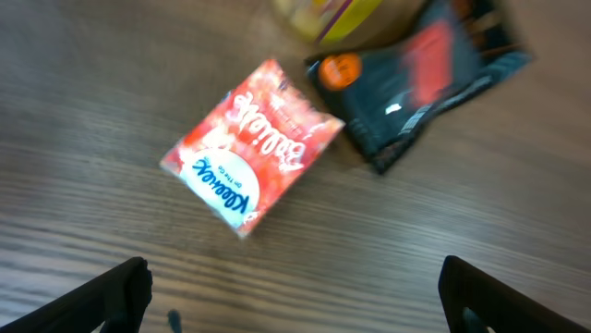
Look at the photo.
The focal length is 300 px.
the packet @ x=247, y=152 lateral side vs the fingertips ... left
approach-axis distance from the gripper tips to the packet @ x=247, y=152 ... 50mm
the packet @ x=247, y=152 vertical offset from gripper line, gripper frame ... 20mm up
